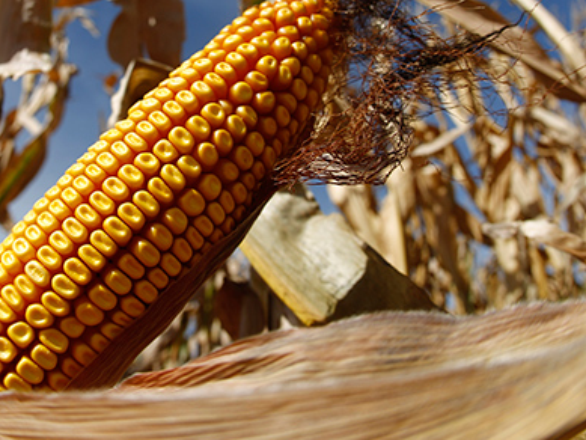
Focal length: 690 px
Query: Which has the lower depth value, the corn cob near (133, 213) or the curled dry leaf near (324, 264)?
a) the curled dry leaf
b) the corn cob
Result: b
